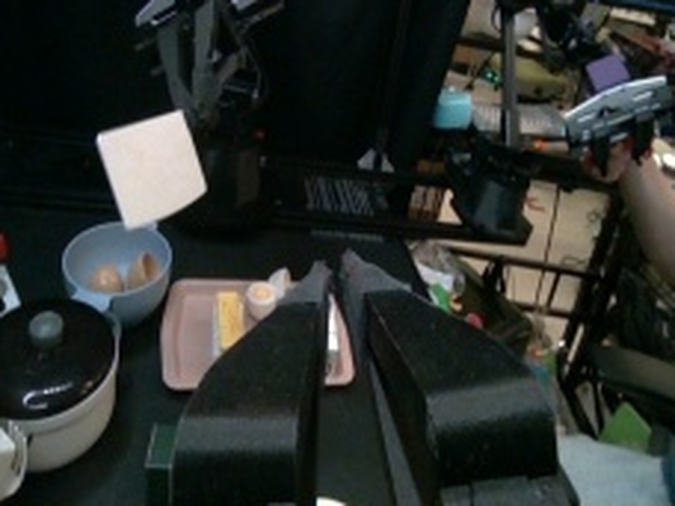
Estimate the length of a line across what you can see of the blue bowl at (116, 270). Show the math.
True span: about 10.7 cm
Edges: (72, 241), (167, 291)
Apparent span = sqrt((167 - 72)^2 + (291 - 241)^2) = 107 px
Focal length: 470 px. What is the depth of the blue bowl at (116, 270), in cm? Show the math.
Distance from the camera = focal length * true span / apparent span = 470 * 10.7 / 107 = 47.0 cm
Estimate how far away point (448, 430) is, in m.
0.07
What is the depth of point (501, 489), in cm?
7.1
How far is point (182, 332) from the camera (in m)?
0.47
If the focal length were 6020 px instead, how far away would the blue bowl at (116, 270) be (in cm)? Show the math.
Distance from the camera = focal length * true span / apparent span = 6020 * 10.7 / 107 = 602.0 cm
